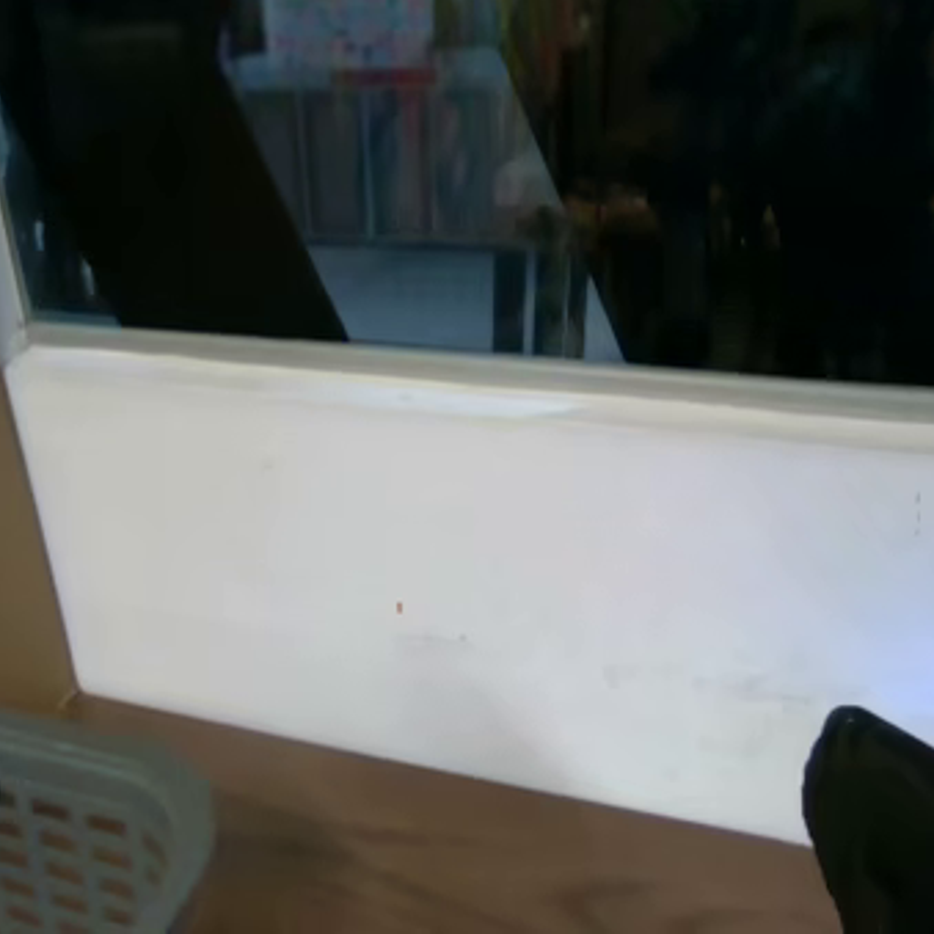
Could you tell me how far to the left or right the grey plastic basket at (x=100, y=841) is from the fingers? 6.0 inches left.
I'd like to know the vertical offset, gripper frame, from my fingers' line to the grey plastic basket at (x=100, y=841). 12.8 inches down.
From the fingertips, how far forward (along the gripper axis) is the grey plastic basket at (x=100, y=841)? Approx. 10.1 inches.
